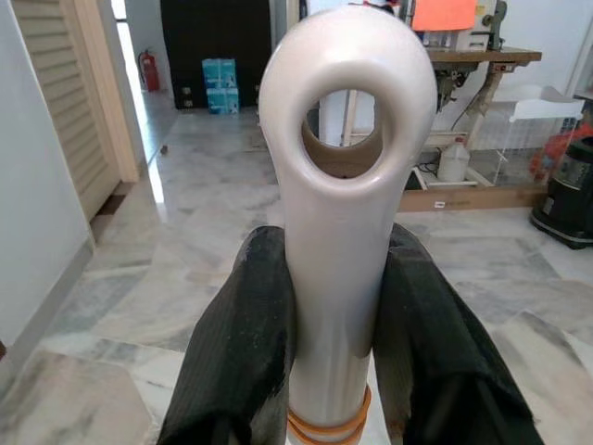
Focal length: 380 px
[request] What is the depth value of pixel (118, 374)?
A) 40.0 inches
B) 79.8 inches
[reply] A
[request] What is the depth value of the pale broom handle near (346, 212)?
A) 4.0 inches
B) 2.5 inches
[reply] B
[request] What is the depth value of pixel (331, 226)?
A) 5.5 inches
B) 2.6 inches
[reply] B
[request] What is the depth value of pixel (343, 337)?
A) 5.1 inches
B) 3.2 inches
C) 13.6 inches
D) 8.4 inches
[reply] B
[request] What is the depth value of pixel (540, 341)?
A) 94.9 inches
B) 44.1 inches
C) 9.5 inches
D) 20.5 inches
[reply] B
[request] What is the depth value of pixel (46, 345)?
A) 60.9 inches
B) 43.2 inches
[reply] B
